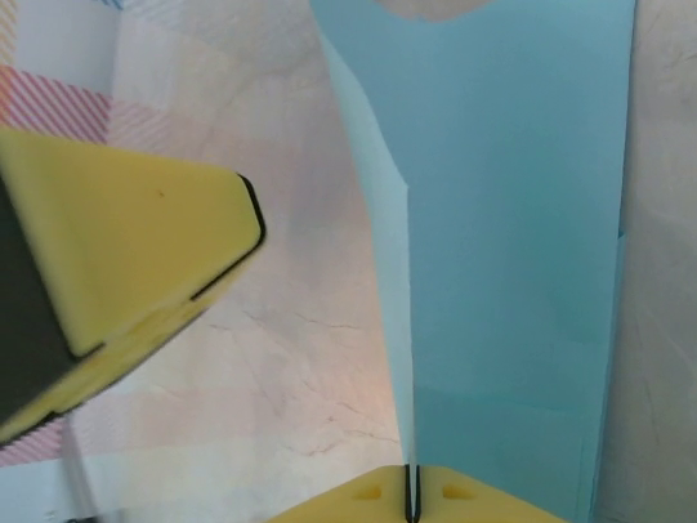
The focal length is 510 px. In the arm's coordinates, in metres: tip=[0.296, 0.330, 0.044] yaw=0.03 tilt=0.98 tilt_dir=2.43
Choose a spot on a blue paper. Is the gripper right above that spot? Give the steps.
Blue paper: at (485, 117)
Where the gripper would land: (517, 470)
Offset right in the image ≈ -0.003 m
Offset up in the image ≈ 0.085 m
Image right, in the arm's axes = (cos(yaw), sin(yaw)) = (cos(0.03), sin(0.03)) = (1.000, 0.030)
Image up, in the arm's axes = (-sin(yaw), cos(yaw)) = (-0.030, 1.000)
Move = offset right * image right + offset up * image up = -0.003 * (1.000, 0.030) + 0.085 * (-0.030, 1.000) = (-0.006, 0.085) m
Target = tip + move = (0.296, 0.330) + (-0.006, 0.085) = (0.290, 0.415) m
Length of the move = sqrt((-0.006)^2 + 0.085^2) = 0.085 m
Lined up (within 0.02 m)? 0.085 >= 0.02, so no
